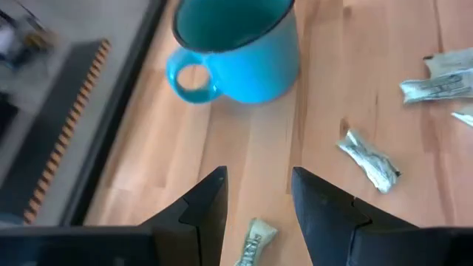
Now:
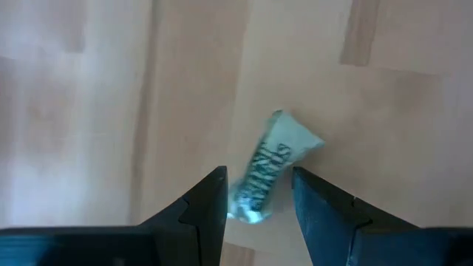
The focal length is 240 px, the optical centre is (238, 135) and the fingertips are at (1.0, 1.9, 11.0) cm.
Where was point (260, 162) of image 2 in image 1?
[247, 246]
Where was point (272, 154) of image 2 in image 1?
[252, 240]
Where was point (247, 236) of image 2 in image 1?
out of view
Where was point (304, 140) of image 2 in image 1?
[267, 230]
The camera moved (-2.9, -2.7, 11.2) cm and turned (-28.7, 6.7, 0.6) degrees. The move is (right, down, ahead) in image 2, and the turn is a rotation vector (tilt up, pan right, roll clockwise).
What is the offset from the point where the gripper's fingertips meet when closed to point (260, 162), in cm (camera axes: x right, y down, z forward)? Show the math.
Match in image 1: (247, 246)
Lens distortion: small
Corrected for the turn = (247, 246) rotated by (28.7, -6.7, -0.6) degrees = (219, 119)
Shift in y = 119 - 162 = -43 px
Pixels from centre = 119 - 135 = -16 px
Depth = (focal length · move down - pixels from centre · move ahead) / shift = (240 · (-2.7) - (-16) · 11.2) / (-43) = (-648 - (-179.2)) / (-43) = -468.8 / (-43) = 10.9 cm
Right of the camera = (x - centre x) · depth / focal length = (260 - 238) · 10.9 / 240 = 1.0 cm
Down from the camera = (y - centre y) · depth / focal length = (162 - 135) · 10.9 / 240 = 1.2 cm
Offset = (right, down, depth) - fingertips = (1.0, 1.2, 10.9) - (1.0, 1.9, 11.0) = (0.0, -0.7, -0.1) cm
If I closed now, would that point be between the fingertips? yes
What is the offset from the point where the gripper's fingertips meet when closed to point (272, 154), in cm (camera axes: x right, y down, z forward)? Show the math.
Match in image 1: (252, 240)
Lens distortion: small
Corrected for the turn = (252, 240) rotated by (28.7, -6.7, -0.6) degrees = (224, 114)
Shift in x = 224 - 272 = -48 px
Pixels from centre = 224 - 238 = -14 px
Depth = (focal length · move right - pixels from centre · move ahead) / shift = (240 · (-2.9) - (-14) · 11.2) / (-48) = (-696 - (-156.8)) / (-48) = -539.2 / (-48) = 11.2 cm
Right of the camera = (x - centre x) · depth / focal length = (272 - 238) · 11.2 / 240 = 1.6 cm
Down from the camera = (y - centre y) · depth / focal length = (154 - 135) · 11.2 / 240 = 0.9 cm
Offset = (right, down, depth) - fingertips = (1.6, 0.9, 11.2) - (1.0, 1.9, 11.0) = (0.6, -1.0, 0.2) cm
If I closed now, would that point be between the fingertips? maybe
